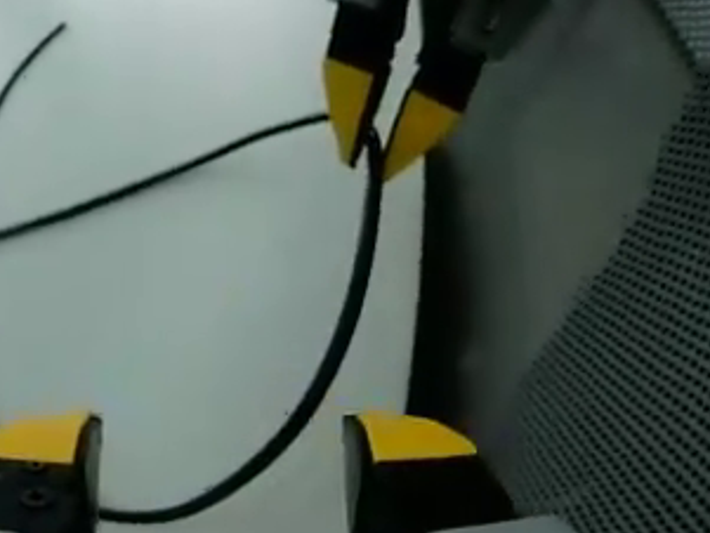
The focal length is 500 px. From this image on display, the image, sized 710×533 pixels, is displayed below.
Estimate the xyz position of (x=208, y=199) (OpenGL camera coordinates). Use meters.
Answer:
(-0.090, 0.041, -0.298)

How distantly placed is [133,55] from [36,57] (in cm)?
12.2

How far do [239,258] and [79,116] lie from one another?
0.663 ft

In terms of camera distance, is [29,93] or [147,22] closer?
[29,93]

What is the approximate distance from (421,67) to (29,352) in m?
0.251

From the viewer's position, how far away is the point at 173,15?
41.7cm

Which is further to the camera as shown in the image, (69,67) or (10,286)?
(69,67)

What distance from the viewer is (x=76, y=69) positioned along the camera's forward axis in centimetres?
37.8

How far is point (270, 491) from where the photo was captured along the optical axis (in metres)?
0.211

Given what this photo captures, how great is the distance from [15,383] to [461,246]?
265 millimetres

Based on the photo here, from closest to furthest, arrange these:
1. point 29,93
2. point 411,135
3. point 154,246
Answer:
1. point 411,135
2. point 154,246
3. point 29,93

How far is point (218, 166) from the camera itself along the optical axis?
31.1cm

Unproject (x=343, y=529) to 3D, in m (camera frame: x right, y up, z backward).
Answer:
(0.002, -0.118, -0.204)

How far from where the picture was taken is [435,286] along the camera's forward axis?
0.282 metres

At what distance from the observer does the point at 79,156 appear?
318mm

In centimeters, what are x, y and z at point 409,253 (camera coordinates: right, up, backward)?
(3.0, 0.7, -27.7)

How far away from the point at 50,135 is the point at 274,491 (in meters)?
0.315

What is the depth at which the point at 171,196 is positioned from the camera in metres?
0.299

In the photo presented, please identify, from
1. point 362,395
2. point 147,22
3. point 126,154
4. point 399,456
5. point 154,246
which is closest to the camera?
point 399,456

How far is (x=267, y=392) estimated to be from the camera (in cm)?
23.7

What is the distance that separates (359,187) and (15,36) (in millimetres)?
449

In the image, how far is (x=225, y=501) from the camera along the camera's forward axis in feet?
0.681

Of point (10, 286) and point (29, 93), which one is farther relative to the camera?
point (29, 93)
